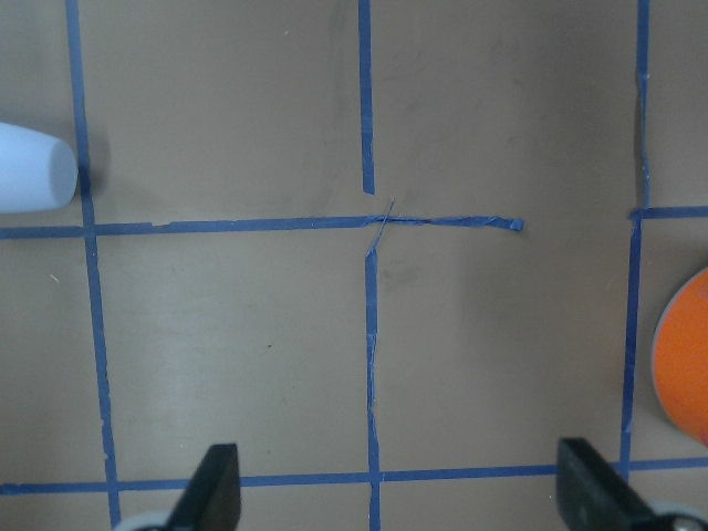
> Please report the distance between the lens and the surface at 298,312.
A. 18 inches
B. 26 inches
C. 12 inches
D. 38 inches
A
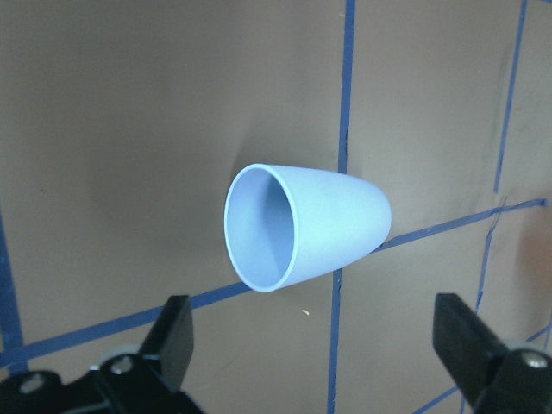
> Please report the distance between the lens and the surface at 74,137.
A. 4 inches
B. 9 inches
B
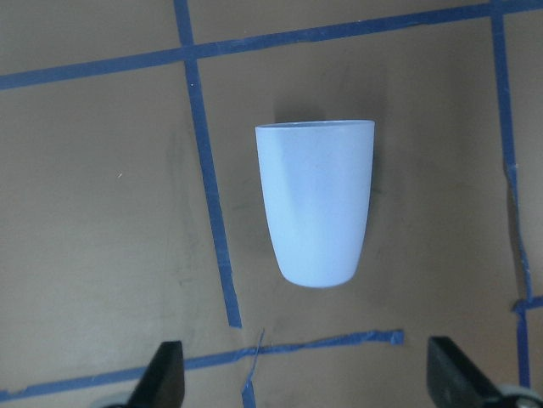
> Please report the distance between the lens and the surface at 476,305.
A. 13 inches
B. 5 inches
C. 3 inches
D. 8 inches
A
